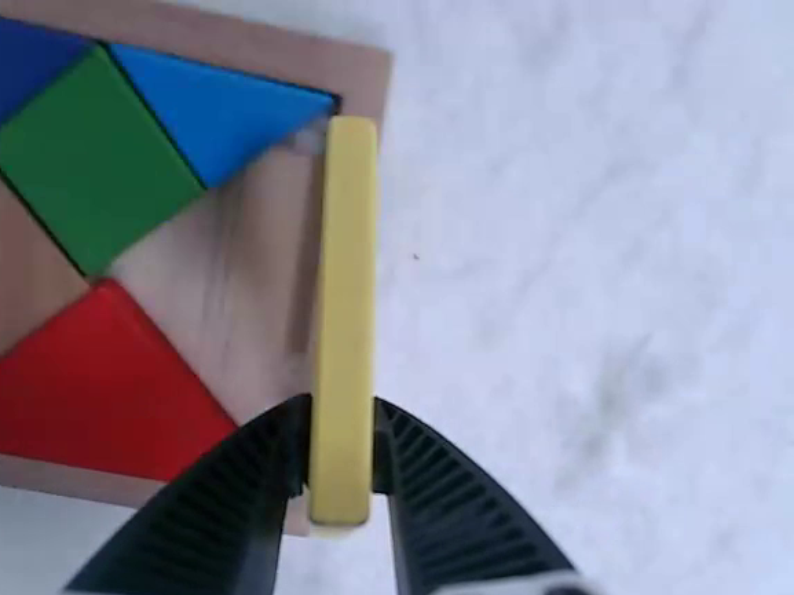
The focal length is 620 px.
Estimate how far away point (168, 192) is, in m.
0.15
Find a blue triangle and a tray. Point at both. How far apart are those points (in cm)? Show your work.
Blue triangle: pixel (224, 110), depth ≈ 14.5 cm
Tray: pixel (361, 83), depth ≈ 14.5 cm
Difference across the image ≈ 3.2 cm
Depth difference = 14.5 - 14.5 = 0.0 cm
Distance = √(difference across the image² + depth difference²) = √(3.2² + 0.0²) = 3.2 cm
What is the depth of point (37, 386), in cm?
16.4
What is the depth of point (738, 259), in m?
0.16
